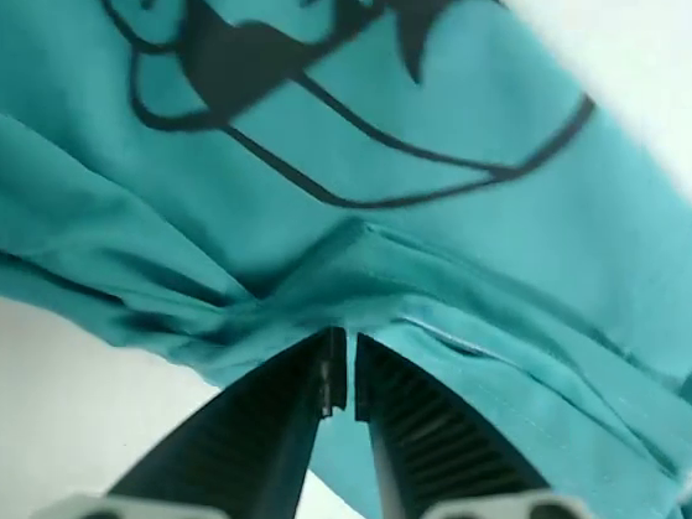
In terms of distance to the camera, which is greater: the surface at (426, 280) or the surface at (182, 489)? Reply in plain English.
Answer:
The surface at (426, 280), I'd say.
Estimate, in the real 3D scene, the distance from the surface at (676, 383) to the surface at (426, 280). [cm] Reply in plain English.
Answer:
~8.0 centimeters
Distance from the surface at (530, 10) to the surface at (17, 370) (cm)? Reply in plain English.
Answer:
About 16.9 centimeters, straight-line.
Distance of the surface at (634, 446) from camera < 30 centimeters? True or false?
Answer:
true
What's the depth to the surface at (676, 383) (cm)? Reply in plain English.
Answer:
Looks like 15.6 centimeters.
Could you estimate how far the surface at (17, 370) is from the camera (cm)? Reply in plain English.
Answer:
It's 16.5 centimeters away.
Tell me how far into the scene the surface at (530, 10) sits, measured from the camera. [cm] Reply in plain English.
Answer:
It's 13.5 centimeters away.
